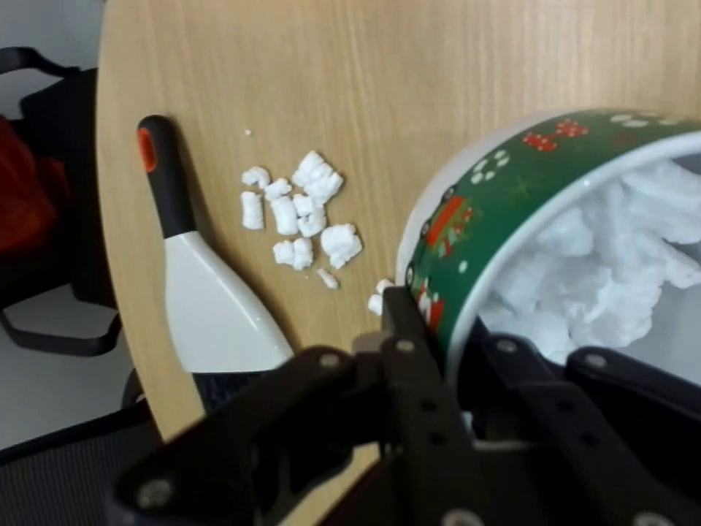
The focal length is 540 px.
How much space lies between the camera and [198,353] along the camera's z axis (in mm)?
472

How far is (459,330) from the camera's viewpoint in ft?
0.43

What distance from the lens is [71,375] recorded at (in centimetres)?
130.6

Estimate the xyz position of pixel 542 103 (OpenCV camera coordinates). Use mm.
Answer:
(96, -80, 272)

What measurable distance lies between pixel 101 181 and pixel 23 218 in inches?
24.10

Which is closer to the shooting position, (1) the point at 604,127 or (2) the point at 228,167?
(1) the point at 604,127

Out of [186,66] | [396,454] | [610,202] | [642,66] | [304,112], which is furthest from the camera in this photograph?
[186,66]

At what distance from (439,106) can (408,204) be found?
62 millimetres

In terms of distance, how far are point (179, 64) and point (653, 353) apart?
0.37m

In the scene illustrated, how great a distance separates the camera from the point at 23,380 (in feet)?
4.01

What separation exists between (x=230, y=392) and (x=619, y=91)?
0.37 metres

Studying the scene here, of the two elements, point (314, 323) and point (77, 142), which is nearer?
point (314, 323)

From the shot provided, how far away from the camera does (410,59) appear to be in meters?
0.30

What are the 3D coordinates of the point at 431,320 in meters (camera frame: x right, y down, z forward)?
(0.021, 0.015, 0.142)

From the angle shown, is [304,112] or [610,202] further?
[304,112]

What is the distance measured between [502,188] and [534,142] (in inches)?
0.72

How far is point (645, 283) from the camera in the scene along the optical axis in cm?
18.2

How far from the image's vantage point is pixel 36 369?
1246mm

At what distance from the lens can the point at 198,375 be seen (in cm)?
49.1

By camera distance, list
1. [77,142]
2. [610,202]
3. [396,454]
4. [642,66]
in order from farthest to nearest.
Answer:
[77,142]
[642,66]
[610,202]
[396,454]

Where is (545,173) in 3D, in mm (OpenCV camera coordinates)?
(45, -21, 128)

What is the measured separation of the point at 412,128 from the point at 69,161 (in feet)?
2.83

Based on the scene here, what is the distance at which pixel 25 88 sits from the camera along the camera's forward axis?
1073 mm
